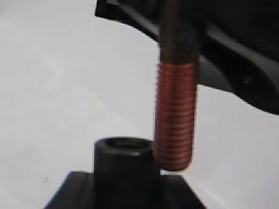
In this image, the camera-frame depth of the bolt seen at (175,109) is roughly 3.9 inches.
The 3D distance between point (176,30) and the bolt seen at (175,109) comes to 0.7 inches.
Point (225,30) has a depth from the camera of 3.9 inches.
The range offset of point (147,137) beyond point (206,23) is 26.6 inches.
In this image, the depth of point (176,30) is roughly 3.7 inches.
